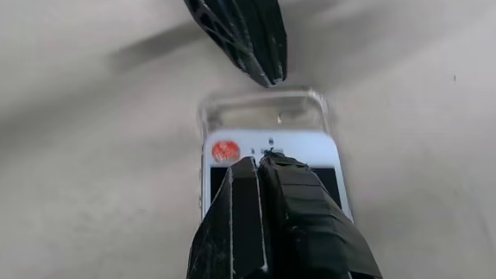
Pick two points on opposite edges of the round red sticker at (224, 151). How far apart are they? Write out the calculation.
Actual size ≈ 1.1 cm
Edge pixels: (211, 151), (239, 151)
Size in pixels = 239 - 211 = 28 px
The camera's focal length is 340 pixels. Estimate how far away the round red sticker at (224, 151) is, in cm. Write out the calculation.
Distance from the camera = focal length × actual size / size in pixels = 340 × 1.1 / 28 = 13.4 cm
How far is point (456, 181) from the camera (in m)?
0.153
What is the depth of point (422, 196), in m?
0.148
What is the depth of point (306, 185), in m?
0.075
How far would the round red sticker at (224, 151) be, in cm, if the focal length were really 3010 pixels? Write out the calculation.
Distance from the camera = focal length × actual size / size in pixels = 3010 × 1.1 / 28 = 118.3 cm
